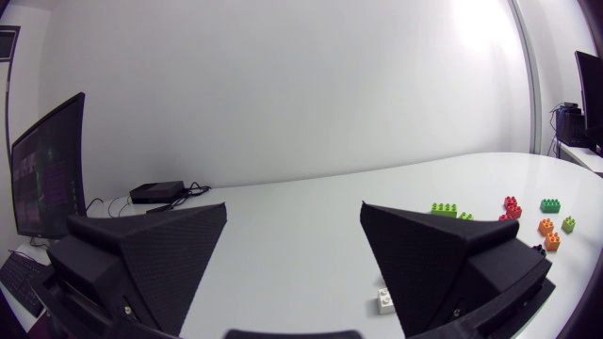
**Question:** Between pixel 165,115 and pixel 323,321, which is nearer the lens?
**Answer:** Pixel 323,321

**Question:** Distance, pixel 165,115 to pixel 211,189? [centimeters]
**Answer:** 37.3 cm

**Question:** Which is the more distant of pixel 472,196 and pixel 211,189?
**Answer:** Pixel 211,189

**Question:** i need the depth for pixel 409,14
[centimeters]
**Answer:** 64.3 cm

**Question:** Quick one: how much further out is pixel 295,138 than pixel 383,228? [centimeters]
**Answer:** 69.2 cm

